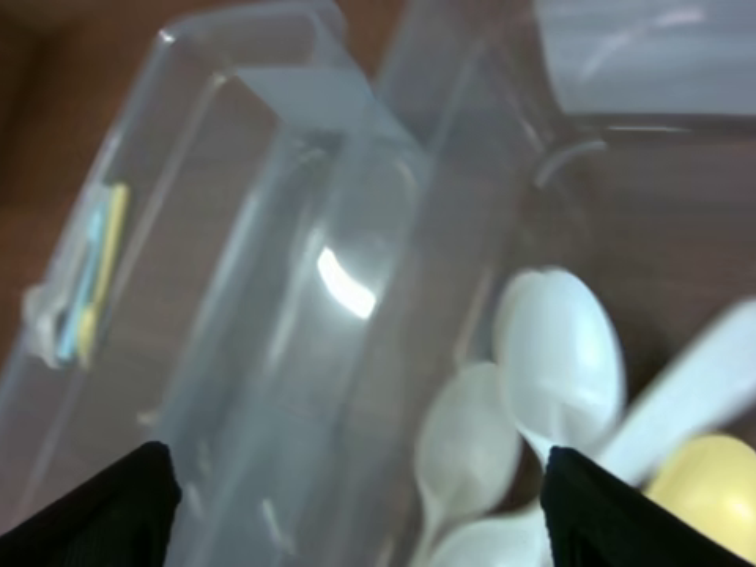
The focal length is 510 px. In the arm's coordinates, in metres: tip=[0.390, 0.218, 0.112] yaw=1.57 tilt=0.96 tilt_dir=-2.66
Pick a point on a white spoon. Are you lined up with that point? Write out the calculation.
White spoon: pixel (466, 455)
Spot straight below the gripper: (528, 479)
Error right in the picture ≈ -0.021 m
Error up in the picture ≈ 0.009 m
Picture right, in the arm's axes = (cos(yaw), sin(yaw)) = (cos(1.57), sin(1.57)) = (0.001, 1.000)
Picture up, in the arm's axes = (-sin(yaw), cos(yaw)) = (-1.000, 0.001)
Move = error right · picture right + error up · picture up = -0.021 · (0.001, 1.000) + 0.009 · (-1.000, 0.001) = (-0.009, -0.021) m
Goal = tip + move = (0.390, 0.218) + (-0.009, -0.021) = (0.381, 0.197) m
Length of the move = √((-0.009)² + (-0.021)²) = 0.023 m
Lined up (within 0.02 m)? 0.023 ≥ 0.02, so no
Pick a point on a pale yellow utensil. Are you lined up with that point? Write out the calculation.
Pale yellow utensil: pixel (712, 487)
Spot straight below the gripper: (528, 479)
Error right in the picture ≈ 0.054 m
Error up in the picture ≈ -0.002 m
Picture right, in the arm's axes = (cos(yaw), sin(yaw)) = (cos(1.57), sin(1.57)) = (0.001, 1.000)
Picture up, in the arm's axes = (-sin(yaw), cos(yaw)) = (-1.000, 0.001)
Move = error right · picture right + error up · picture up = 0.054 · (0.001, 1.000) + (-0.002) · (-1.000, 0.001) = (0.002, 0.054) m
Goal = tip + move = (0.390, 0.218) + (0.002, 0.054) = (0.392, 0.272) m
Length of the move = √(0.002² + 0.054²) = 0.054 m
Lined up (within 0.02 m)? 0.054 ≥ 0.02, so no
